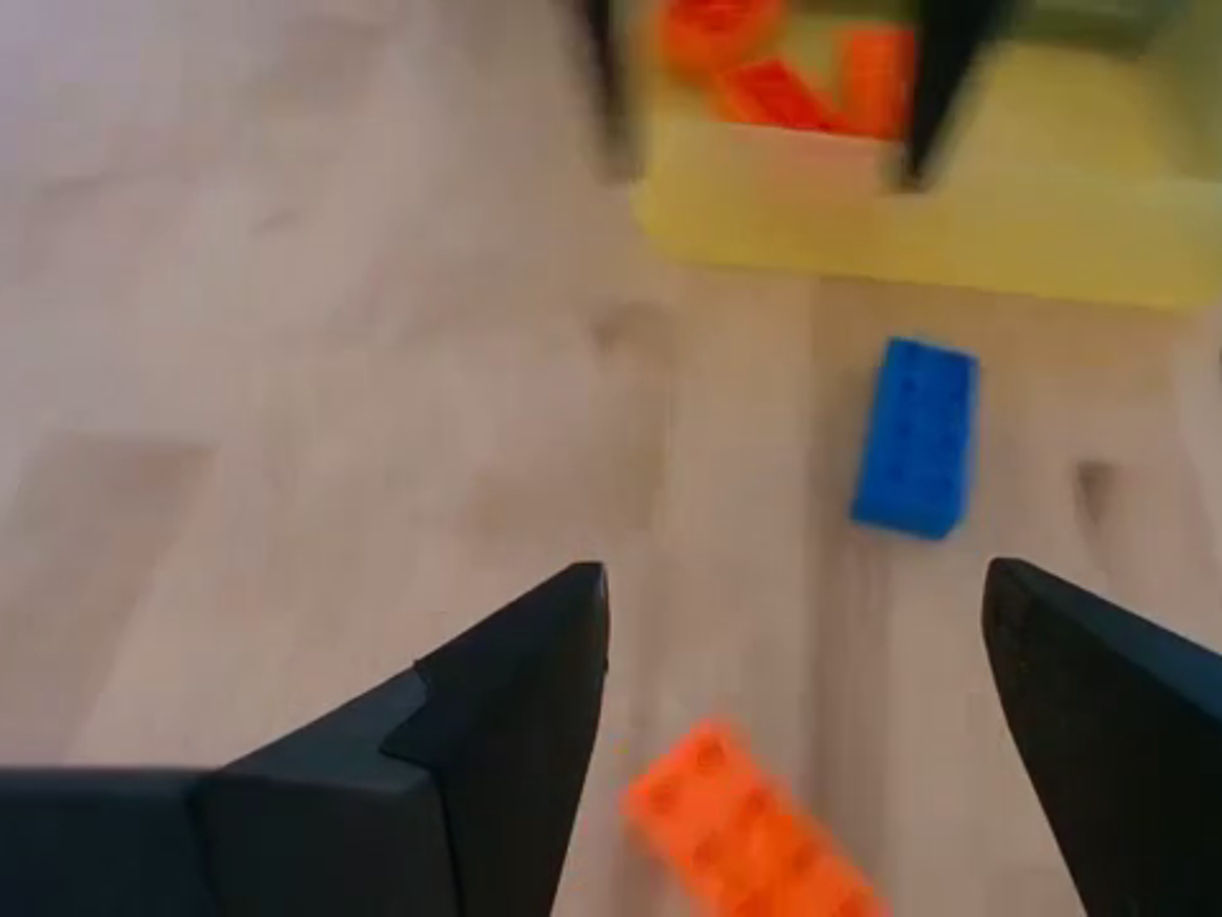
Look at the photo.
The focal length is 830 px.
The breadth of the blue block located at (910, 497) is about 3.2 cm.
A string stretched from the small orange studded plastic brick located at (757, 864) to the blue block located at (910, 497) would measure 11.0 cm.
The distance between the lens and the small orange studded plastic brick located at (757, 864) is 19.2 cm.
